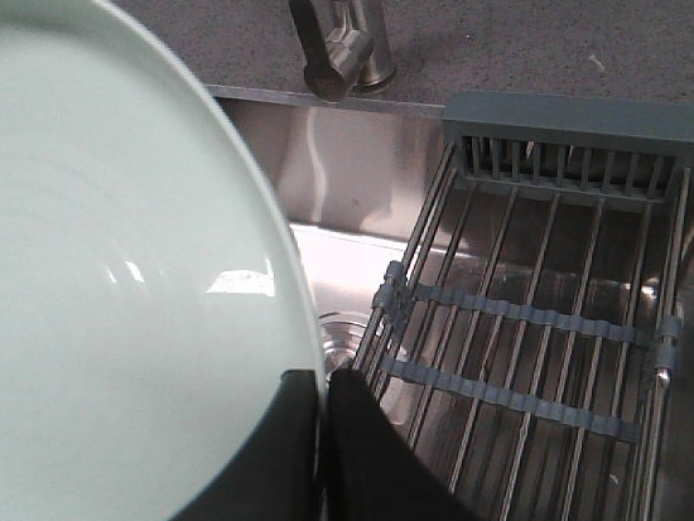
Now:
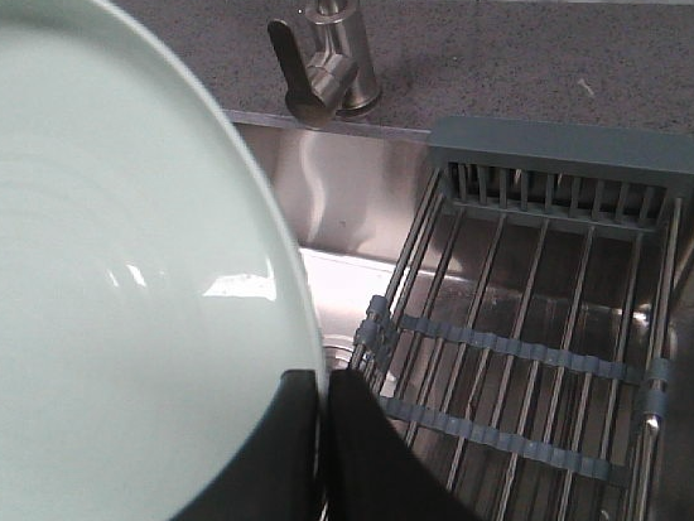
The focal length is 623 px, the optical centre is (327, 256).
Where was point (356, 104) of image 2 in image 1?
[372, 80]
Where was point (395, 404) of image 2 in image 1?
[411, 367]
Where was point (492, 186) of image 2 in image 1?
[505, 160]
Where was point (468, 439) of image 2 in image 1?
[482, 400]
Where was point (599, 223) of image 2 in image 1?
[610, 195]
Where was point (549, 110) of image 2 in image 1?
[561, 84]
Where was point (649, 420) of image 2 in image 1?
[659, 374]
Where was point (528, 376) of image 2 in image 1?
[540, 340]
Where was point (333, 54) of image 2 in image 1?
[351, 30]
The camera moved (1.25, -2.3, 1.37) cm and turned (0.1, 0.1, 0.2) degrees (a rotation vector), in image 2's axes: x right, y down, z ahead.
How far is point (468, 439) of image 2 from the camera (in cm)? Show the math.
Match in image 1: (482, 400)
Lens distortion: small
With the camera's turn undone = (482, 400) rotated by (-0.1, -0.1, -0.2) degrees = (481, 401)
Disparity in y = 401 − 439 = -38 px
Pixels from centre = 401 − 256 = 145 px
Depth = (focal length × move down − pixels from centre × move ahead) ÷ disparity = (623 × (-2.3) − 145 × 1.37) ÷ (-38) = (-1432.9 − 198.65) ÷ (-38) = -1631.55 ÷ (-38) = 42.9 cm
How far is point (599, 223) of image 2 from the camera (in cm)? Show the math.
Match in image 1: (610, 195)
Lens distortion: small
With the camera's turn undone = (610, 195) rotated by (-0.1, -0.1, -0.2) degrees = (608, 195)
Disparity in y = 195 − 223 = -28 px
Pixels from centre = 195 − 256 = -61 px
Depth = (focal length × move down − pixels from centre × move ahead) ÷ disparity = (623 × (-2.3) − (-61) × 1.37) ÷ (-28) = (-1432.9 − (-83.57)) ÷ (-28) = -1349.33 ÷ (-28) = 48.2 cm
